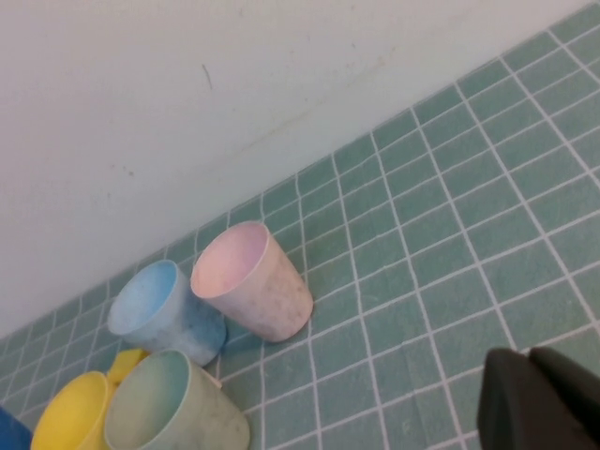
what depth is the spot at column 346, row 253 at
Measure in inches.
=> 19.0 in.
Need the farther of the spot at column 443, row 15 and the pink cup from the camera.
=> The spot at column 443, row 15.
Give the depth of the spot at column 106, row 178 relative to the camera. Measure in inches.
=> 24.5 in.
